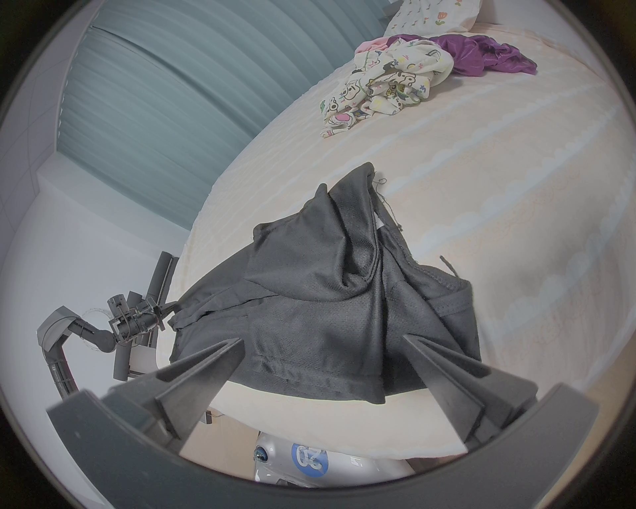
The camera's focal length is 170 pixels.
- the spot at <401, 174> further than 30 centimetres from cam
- No.
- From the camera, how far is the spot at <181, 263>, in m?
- Its depth is about 0.784 metres.
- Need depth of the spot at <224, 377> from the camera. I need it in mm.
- Approximately 68 millimetres.
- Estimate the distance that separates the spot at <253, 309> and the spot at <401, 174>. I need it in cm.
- About 23.1 centimetres, straight-line.
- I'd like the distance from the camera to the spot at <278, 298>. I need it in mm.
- That's 180 millimetres.
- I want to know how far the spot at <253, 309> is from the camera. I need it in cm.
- Approximately 19.9 centimetres.
